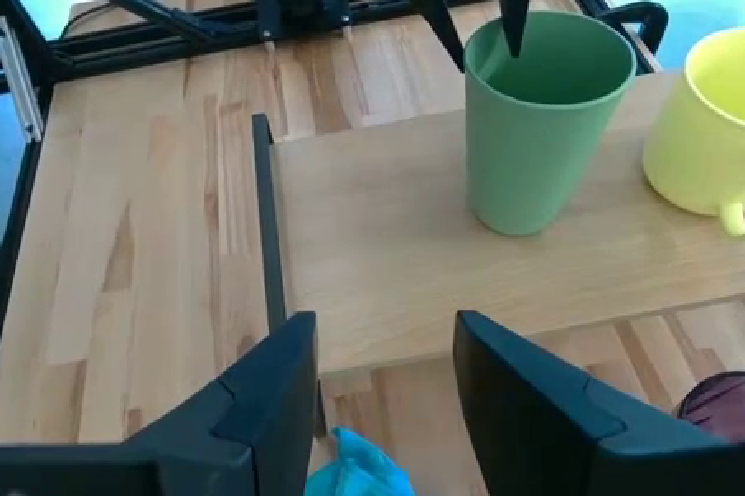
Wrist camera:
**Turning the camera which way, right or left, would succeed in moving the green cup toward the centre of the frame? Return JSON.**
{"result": "right"}

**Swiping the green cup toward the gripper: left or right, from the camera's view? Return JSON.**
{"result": "left"}

